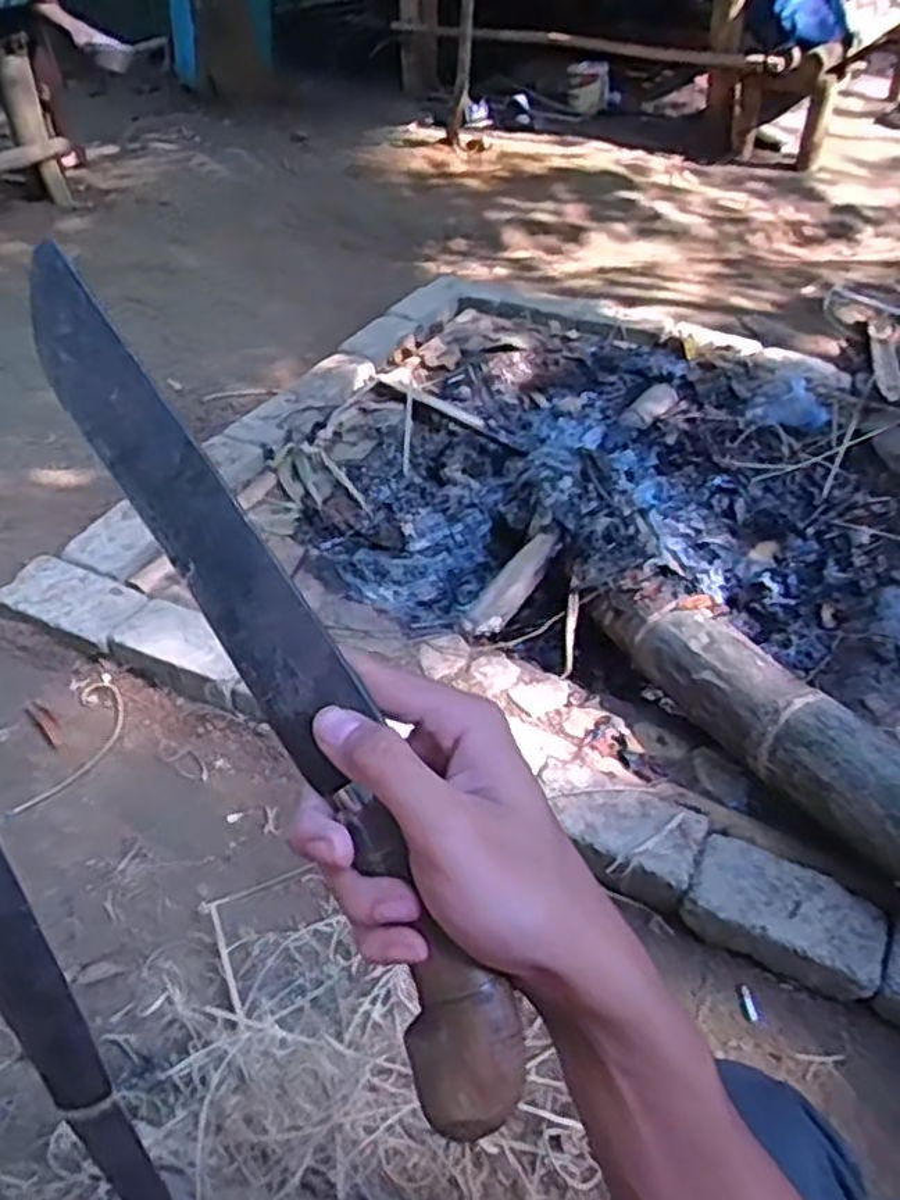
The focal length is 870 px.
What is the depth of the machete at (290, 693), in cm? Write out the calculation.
Edges: (56, 248), (507, 1122)
True size ~ 35.4 cm
Size in the image = sqrt((507 - 56)**2 + (1122 - 248)**2) = 984 px
Depth = focal length * true size / size in the image = 870 * 35.4 / 984 = 31.3 cm
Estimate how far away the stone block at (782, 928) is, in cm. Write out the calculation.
Edges: (693, 875), (882, 962)
True size ~ 23.4 cm
Size in the image = sqrt((882 - 693)**2 + (962 - 875)**2) = 208 px
Depth = focal length * true size / size in the image = 870 * 23.4 / 208 = 97.9 cm
